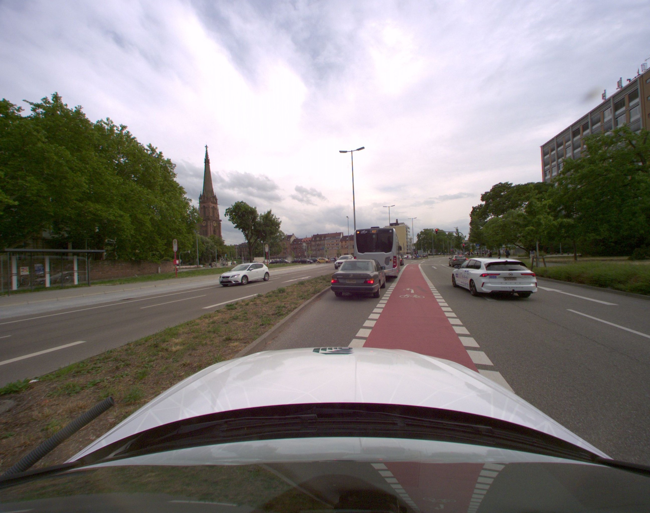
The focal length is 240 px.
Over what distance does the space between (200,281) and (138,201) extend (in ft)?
44.3

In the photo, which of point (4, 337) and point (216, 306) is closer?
point (4, 337)

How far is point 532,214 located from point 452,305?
45.6ft

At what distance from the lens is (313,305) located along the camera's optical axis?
7684 mm

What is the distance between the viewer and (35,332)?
16.3ft

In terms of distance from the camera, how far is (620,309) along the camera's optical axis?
21.0ft

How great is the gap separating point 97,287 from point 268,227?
26024 mm

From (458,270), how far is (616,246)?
116ft

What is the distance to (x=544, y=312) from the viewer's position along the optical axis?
6295 millimetres

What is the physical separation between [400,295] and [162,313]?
821cm

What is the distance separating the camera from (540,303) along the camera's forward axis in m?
7.48

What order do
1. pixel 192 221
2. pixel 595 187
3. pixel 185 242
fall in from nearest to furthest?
pixel 595 187 → pixel 185 242 → pixel 192 221

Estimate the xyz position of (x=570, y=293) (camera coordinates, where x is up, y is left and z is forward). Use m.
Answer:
(-1.41, -9.02, 9.09)

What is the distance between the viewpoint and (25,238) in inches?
853

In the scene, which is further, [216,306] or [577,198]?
[577,198]

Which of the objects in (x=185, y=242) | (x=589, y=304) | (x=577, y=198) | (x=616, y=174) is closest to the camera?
(x=589, y=304)

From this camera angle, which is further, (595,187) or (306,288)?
(595,187)

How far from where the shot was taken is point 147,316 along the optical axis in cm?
729

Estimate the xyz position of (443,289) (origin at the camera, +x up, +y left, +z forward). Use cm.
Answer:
(-151, -500, 1065)

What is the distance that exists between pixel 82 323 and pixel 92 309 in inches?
157

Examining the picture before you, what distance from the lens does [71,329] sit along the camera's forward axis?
6.26 m

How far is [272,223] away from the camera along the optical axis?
42085 millimetres

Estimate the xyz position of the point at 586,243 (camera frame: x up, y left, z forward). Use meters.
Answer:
(1.44, -31.49, 29.82)
